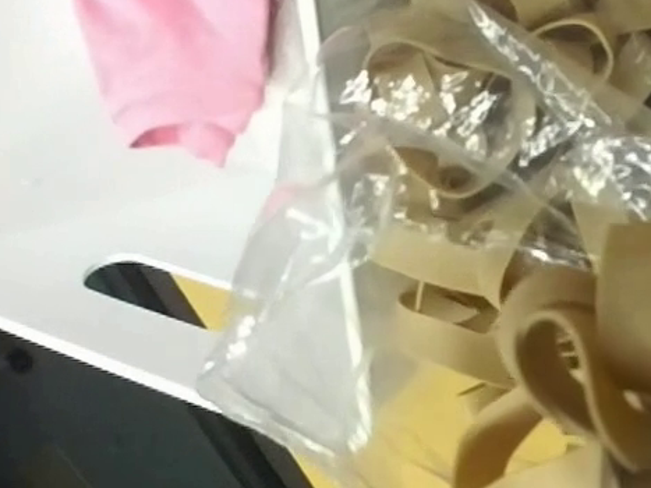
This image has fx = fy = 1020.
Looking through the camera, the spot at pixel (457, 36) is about 24.4 cm away.
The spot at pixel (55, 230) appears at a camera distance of 53.2 cm.
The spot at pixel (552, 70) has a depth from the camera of 23.1 cm.
